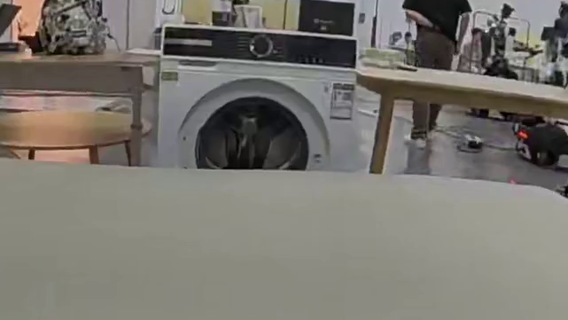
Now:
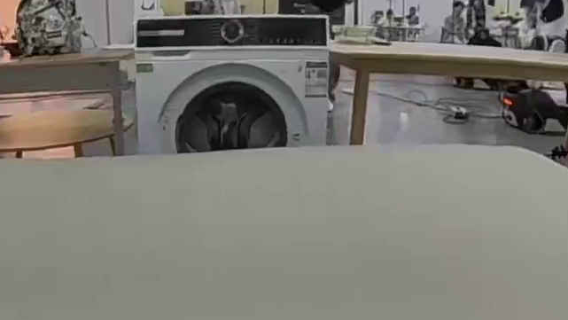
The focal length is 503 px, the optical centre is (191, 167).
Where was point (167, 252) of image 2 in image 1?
[195, 276]
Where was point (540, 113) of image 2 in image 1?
[555, 148]
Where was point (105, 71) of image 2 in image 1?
[126, 75]
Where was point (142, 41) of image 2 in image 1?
[168, 48]
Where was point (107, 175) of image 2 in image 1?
[129, 184]
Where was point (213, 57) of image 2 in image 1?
[241, 70]
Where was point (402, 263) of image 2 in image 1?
[435, 305]
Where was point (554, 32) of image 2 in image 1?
out of view
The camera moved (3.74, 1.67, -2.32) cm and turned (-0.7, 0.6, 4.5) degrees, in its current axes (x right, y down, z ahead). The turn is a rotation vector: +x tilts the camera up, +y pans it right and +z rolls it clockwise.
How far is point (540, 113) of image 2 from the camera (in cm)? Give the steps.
Same point in image 1: (555, 148)
Lens distortion: too large to triangulate
Estimated depth ≈ 341.6 cm
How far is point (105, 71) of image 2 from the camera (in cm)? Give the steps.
Same point in image 1: (126, 75)
Lens distortion: small
Corrected for the turn = (126, 75) rotated by (0.7, -0.6, -4.5) degrees = (113, 74)
Parallax in x = 113 - 105 = 8 px, too small to triangulate
Estimated depth ≈ 164.2 cm
